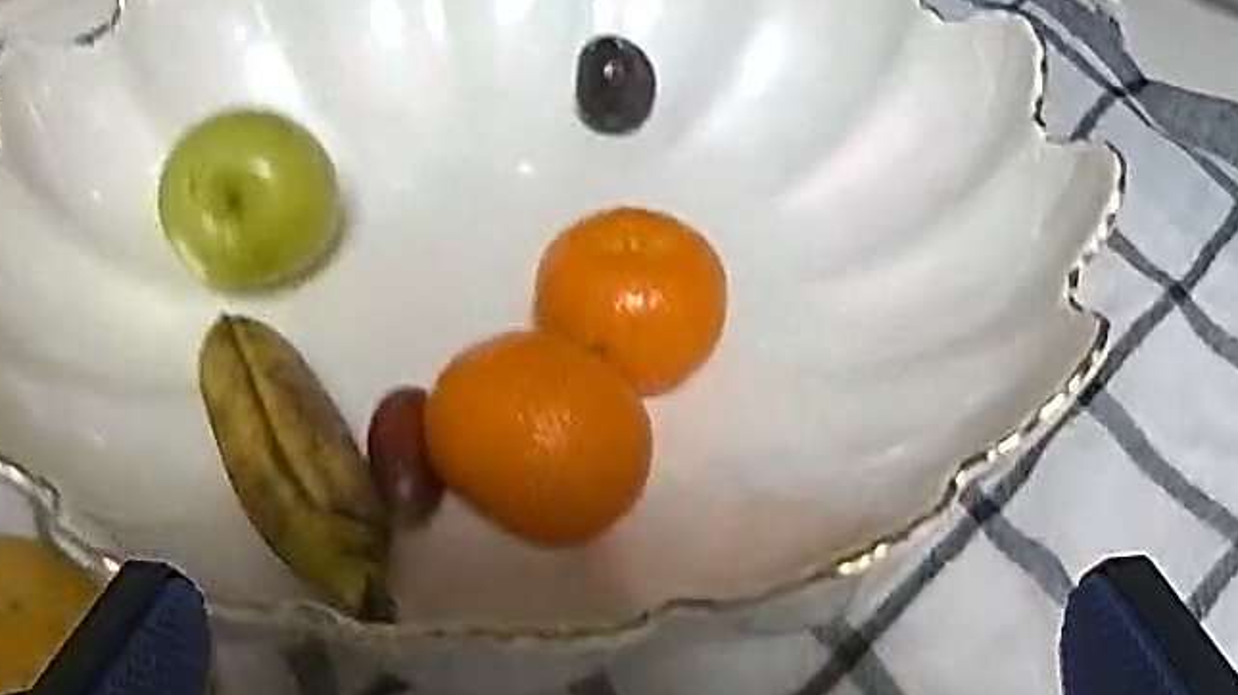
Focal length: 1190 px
- If the banana and the big orange at 536,431 got mixed up and traded places, where would the big orange at 536,431 sit relative to the banana afterward, left or right?
a) left
b) right
- a) left
- If you removed whichever of the big orange at 536,431 or the banana is further left in the image, which would remain?
a) the big orange
b) the banana
- a) the big orange
